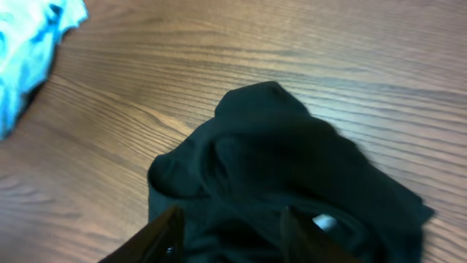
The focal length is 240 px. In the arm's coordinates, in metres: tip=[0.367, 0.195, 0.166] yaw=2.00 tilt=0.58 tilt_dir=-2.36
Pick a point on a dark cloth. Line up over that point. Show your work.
Dark cloth: pixel (265, 160)
Spot straight below the gripper: (264, 180)
Gap right in the image ≈ 0.001 m
Gap up in the image ≈ 0.021 m
Image right, in the arm's axes = (cos(yaw), sin(yaw)) = (cos(2.00), sin(2.00)) = (-0.416, 0.909)
Image up, in the arm's axes = (-sin(yaw), cos(yaw)) = (-0.909, -0.416)
Move = gap right × image right + gap up × image up = 0.001 × (-0.416, 0.909) + 0.021 × (-0.909, -0.416) = (-0.020, -0.008) m
Target = tip + move = (0.367, 0.195) + (-0.020, -0.008) = (0.347, 0.187) m
Length of the move = √((-0.020)² + (-0.008)²) = 0.022 m
Already lined up (within 0.02 m)? 0.022 ≥ 0.02, so no
